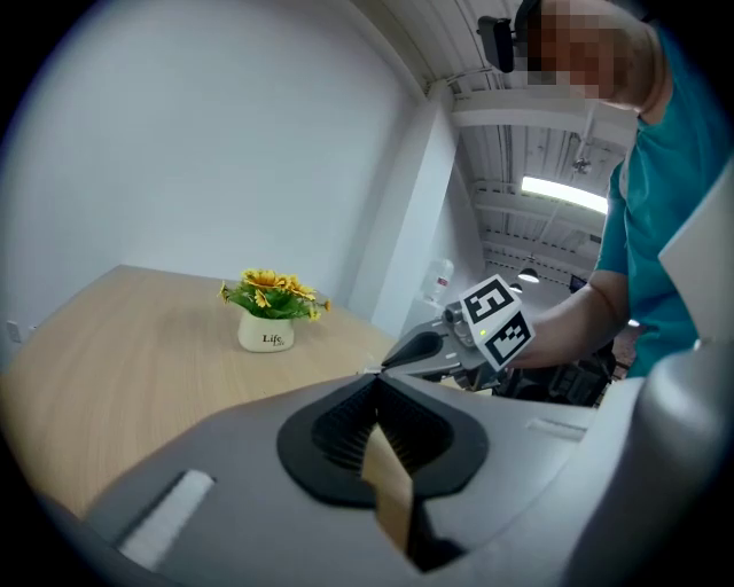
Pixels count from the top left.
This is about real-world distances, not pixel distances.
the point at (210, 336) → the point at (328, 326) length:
13.9 inches
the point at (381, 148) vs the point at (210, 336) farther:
the point at (381, 148)
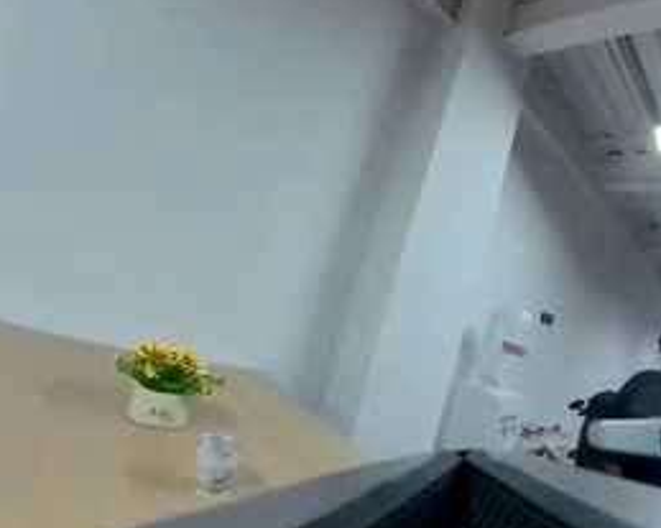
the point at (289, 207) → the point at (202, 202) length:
12.2 inches
